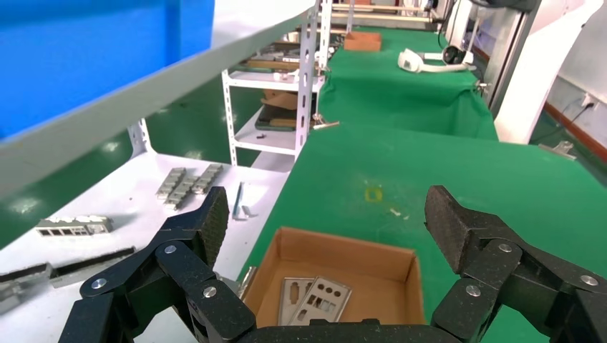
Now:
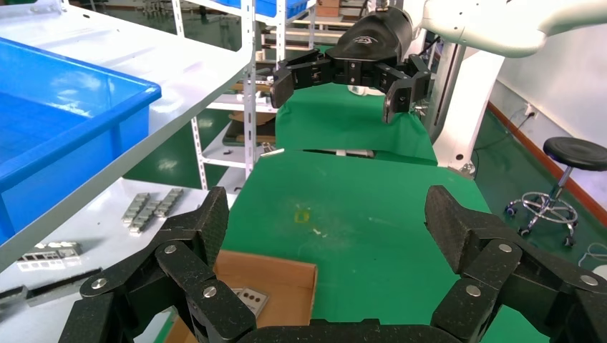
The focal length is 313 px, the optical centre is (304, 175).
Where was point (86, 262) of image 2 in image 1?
[117, 240]
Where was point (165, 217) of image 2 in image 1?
[204, 194]
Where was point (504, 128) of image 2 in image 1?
[555, 122]
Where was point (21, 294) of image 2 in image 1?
[45, 273]
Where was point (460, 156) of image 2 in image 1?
hidden
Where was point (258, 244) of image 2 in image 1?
[325, 225]
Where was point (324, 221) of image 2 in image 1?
[402, 201]
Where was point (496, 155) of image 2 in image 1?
hidden
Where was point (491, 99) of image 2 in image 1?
hidden
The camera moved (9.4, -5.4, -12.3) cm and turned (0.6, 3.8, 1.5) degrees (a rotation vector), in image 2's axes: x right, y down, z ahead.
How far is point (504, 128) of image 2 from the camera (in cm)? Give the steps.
Same point in image 1: (555, 122)
Lens distortion: small
Corrected for the turn = (555, 122) rotated by (-0.6, -3.8, -1.5) degrees = (521, 122)
Shift in x = 521 - 504 = 17 px
Pixels from centre = 521 - 304 = 217 px
Depth = (focal length × move right - pixels from centre × move ahead) / shift = (313 × 9.4 - 217 × (-12.3)) / 17 = (2942.2 - (-2669.1)) / 17 = 5611.3 / 17 = 330.1 cm
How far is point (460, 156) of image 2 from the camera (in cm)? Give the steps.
Same point in image 1: hidden, so can't triangulate
Depth ≈ 196.2 cm
